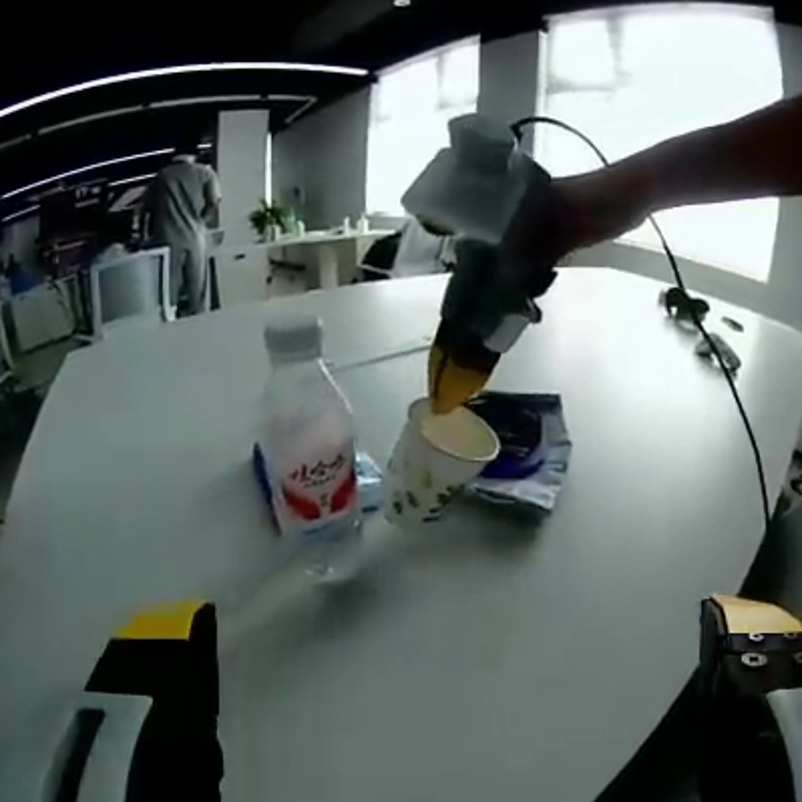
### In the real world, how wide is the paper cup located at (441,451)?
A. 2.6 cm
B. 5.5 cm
B

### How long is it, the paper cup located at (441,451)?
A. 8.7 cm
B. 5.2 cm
A

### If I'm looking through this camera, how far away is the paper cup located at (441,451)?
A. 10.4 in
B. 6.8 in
A

